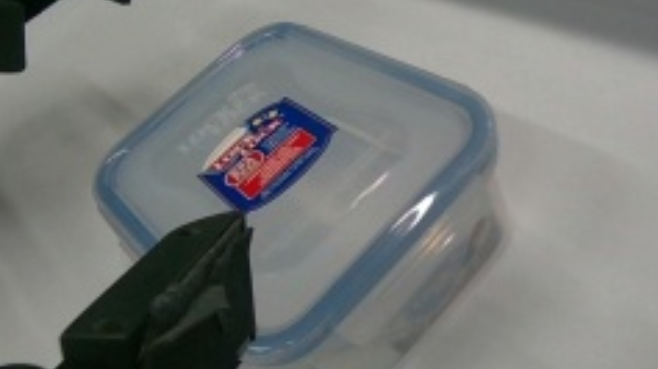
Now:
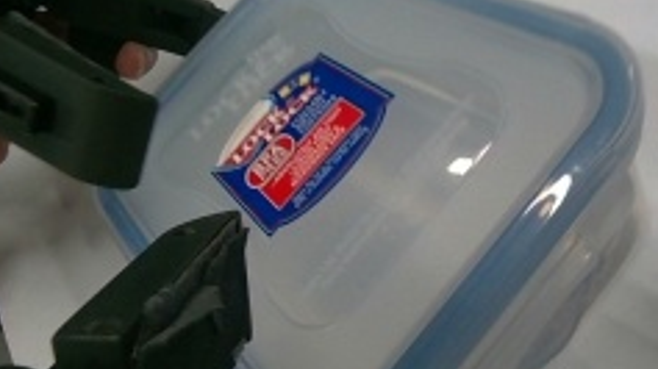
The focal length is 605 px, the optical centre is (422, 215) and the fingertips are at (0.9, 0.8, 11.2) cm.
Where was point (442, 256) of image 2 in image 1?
[357, 235]
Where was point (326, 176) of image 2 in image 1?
[286, 178]
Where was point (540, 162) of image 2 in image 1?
[425, 178]
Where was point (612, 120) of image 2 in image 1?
[472, 153]
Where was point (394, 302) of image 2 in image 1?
[326, 259]
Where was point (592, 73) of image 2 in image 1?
[466, 121]
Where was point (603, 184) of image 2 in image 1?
[464, 190]
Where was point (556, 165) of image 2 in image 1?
[434, 180]
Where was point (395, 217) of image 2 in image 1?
[331, 207]
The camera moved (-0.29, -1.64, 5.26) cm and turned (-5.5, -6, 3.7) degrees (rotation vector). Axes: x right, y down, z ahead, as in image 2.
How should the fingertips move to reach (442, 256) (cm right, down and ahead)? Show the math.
Same point in image 1: (357, 235)
Lens distortion: small
Corrected for the turn = (357, 235) rotated by (5.5, 6, -3.7) degrees = (420, 179)
Parallax in y = 179 - 256 = -77 px
Pixels from centre = 179 - 215 = -36 px
Depth = (focal length * move down - pixels from centre * move ahead) / parallax = (605 * (-1.64) - (-36) * 5.26) / (-77) = (-992.2 - (-189.36)) / (-77) = -802.84 / (-77) = 10.4 cm
Right of the camera = (x - centre x) * depth / focal length = (442 - 422) * 10.4 / 605 = 0.3 cm
Down from the camera = (y - centre y) * depth / focal length = (256 - 215) * 10.4 / 605 = 0.7 cm
From the fingertips = (right, down, depth) - fingertips = (0.3, 0.7, 10.4) - (0.9, 0.8, 11.2) = (-0.6, -0.1, -0.8) cm
Would the fingertips close on that exact spot? yes
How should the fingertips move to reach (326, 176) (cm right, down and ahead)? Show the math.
Same point in image 1: (286, 178)
Lens distortion: small
Corrected for the turn = (286, 178) rotated by (5.5, 6, -3.7) degrees = (346, 127)
Parallax in y = 127 - 176 = -49 px
Pixels from centre = 127 - 215 = -88 px
Depth = (focal length * move down - pixels from centre * move ahead) / parallax = (605 * (-1.64) - (-88) * 5.26) / (-49) = (-992.2 - (-462.88)) / (-49) = -529.32 / (-49) = 10.8 cm
Right of the camera = (x - centre x) * depth / focal length = (326 - 422) * 10.8 / 605 = -1.7 cm
Down from the camera = (y - centre y) * depth / focal length = (176 - 215) * 10.8 / 605 = -0.7 cm
From the fingertips = (right, down, depth) - fingertips = (-1.7, -0.7, 10.8) - (0.9, 0.8, 11.2) = (-2.6, -1.5, -0.4) cm
Would the fingertips close on that exact spot? maybe
